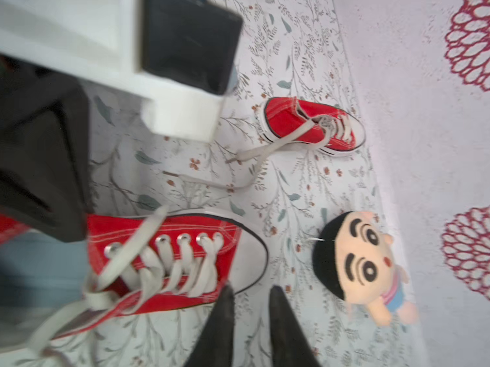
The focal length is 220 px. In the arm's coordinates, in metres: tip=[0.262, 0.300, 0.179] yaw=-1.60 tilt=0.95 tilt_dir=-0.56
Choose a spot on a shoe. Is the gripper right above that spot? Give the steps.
Shoe: pixel (157, 262)
Where the gripper would land: (183, 278)
Gap right in the picture ~ -0.021 m
Gap up in the picture ~ 0.010 m
Picture right, in the arm's axes = (cos(yaw), sin(yaw)) = (cos(-1.60), sin(-1.60)) = (-0.029, -1.000)
Picture up, in the arm's axes = (-sin(yaw), cos(yaw)) = (1.000, -0.029)
Move = gap right * picture right + gap up * picture up = -0.021 * (-0.029, -1.000) + 0.010 * (1.000, -0.029) = (0.011, 0.021) m
Goal = tip + move = (0.262, 0.300) + (0.011, 0.021) = (0.273, 0.321) m
Distance to move = sqrt(0.011**2 + 0.021**2) = 0.024 m
Lined up (within 0.02 m)? 0.024 >= 0.02, so no
